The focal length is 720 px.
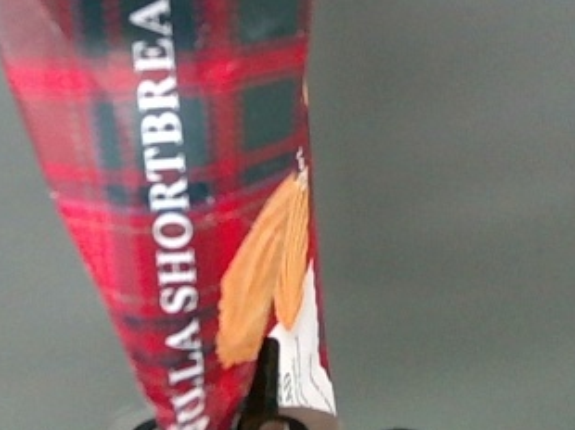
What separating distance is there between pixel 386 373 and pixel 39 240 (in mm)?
225

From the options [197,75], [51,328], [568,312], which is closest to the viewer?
[197,75]

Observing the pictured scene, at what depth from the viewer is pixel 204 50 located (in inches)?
2.91

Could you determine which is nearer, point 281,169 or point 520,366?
point 281,169

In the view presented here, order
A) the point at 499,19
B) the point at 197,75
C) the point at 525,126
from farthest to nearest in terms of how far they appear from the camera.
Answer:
the point at 525,126 > the point at 499,19 > the point at 197,75

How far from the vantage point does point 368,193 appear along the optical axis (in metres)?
0.394

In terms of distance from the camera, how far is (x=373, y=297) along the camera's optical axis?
43.0 centimetres

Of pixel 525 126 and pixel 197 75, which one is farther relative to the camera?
pixel 525 126

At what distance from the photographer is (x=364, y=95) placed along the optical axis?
36.4 centimetres

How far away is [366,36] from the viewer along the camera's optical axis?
348 mm

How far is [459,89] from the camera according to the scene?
1.206 feet

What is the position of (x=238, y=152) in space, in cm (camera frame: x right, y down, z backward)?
(-0.6, -0.7, -8.2)

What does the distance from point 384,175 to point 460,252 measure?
7.2 centimetres

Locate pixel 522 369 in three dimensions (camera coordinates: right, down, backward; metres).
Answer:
(0.150, 0.098, -0.473)

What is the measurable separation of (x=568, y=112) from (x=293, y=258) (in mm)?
293

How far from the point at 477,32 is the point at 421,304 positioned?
168 mm

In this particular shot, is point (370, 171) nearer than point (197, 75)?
No

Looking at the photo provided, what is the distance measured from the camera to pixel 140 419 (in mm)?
459

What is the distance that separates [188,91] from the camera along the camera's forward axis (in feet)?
0.247

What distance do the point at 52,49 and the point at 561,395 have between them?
48.4cm

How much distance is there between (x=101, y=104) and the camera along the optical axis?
0.075m

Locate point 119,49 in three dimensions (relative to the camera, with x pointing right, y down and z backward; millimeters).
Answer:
(-17, -17, -72)

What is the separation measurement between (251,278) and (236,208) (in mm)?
12
